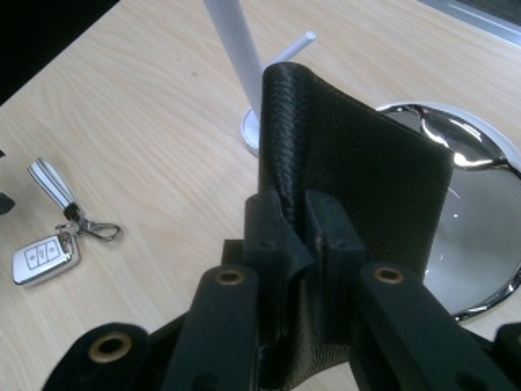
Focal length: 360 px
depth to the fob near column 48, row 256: 34 cm
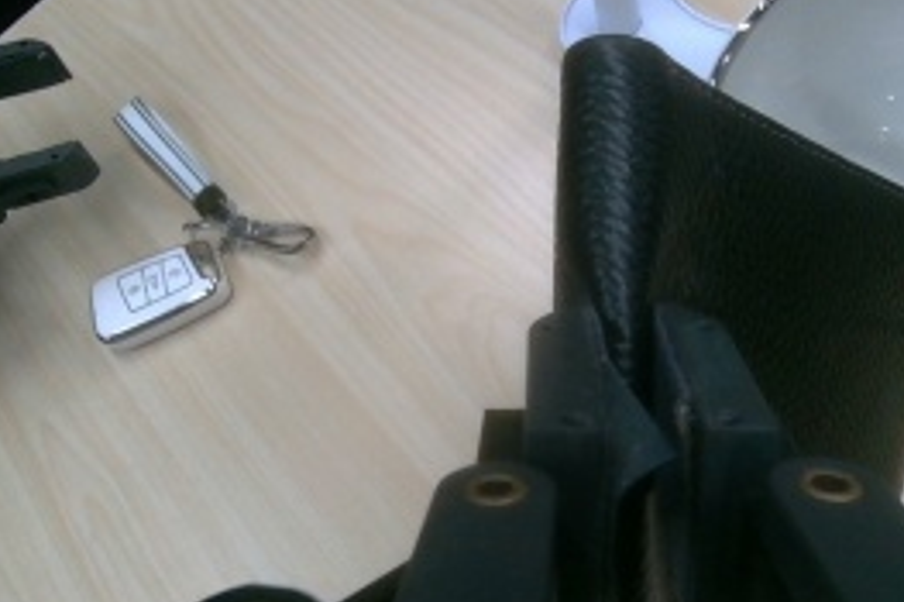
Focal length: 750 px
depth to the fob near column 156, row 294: 36 cm
